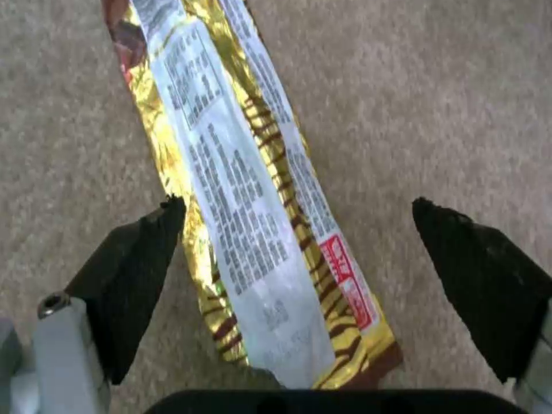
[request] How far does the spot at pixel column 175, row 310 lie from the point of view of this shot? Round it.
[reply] around 5 inches
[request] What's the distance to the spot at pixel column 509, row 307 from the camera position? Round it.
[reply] around 3 inches
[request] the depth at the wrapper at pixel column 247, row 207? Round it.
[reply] around 5 inches
